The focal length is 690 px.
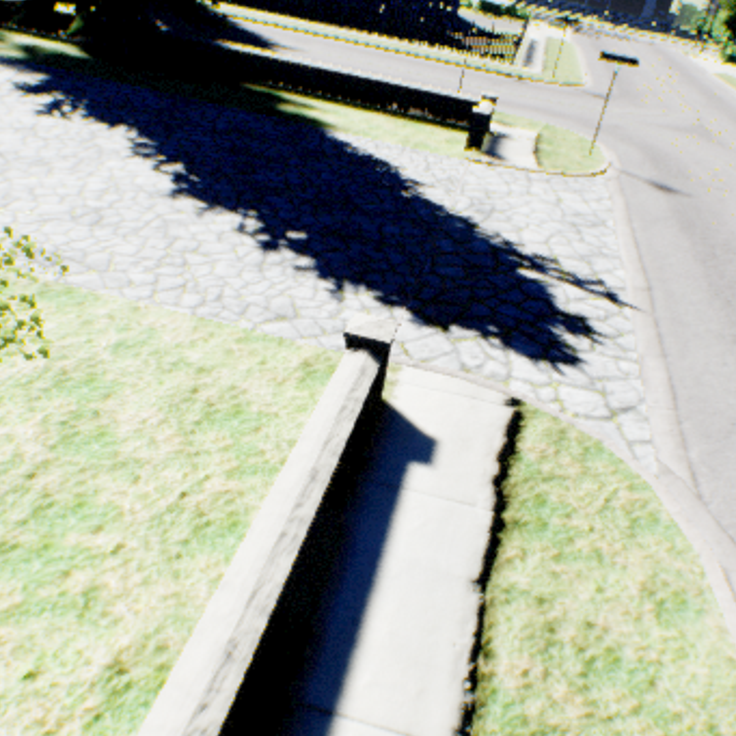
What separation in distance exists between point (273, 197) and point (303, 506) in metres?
8.58

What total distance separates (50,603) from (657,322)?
343 inches

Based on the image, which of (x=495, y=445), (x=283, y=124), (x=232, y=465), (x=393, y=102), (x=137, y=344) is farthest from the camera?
(x=393, y=102)

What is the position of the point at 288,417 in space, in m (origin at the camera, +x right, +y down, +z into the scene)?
(-0.79, 0.50, 6.90)

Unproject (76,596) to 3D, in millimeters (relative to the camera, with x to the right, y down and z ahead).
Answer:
(-2008, 1585, 4821)

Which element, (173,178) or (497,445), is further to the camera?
(173,178)

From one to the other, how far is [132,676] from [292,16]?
34.9 metres

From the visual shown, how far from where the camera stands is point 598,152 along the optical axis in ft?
62.9

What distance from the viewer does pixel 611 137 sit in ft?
71.3

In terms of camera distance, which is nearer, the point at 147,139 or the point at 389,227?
the point at 389,227

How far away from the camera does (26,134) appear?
13.1 metres

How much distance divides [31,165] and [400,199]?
20.9 ft

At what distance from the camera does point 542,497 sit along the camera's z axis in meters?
6.25

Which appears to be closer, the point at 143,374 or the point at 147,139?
the point at 143,374

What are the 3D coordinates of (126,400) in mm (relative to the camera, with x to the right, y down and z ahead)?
(-2328, 319, 6769)

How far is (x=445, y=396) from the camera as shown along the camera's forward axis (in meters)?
7.47

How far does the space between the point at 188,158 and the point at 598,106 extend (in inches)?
744

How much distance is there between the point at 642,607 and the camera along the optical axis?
529cm

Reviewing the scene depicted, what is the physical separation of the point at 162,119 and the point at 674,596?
14.1 meters

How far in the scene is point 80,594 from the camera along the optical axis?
4840mm

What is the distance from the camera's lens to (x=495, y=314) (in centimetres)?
947

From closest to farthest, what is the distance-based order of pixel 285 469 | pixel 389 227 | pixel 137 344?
pixel 285 469
pixel 137 344
pixel 389 227

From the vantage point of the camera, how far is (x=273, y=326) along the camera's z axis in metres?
8.39
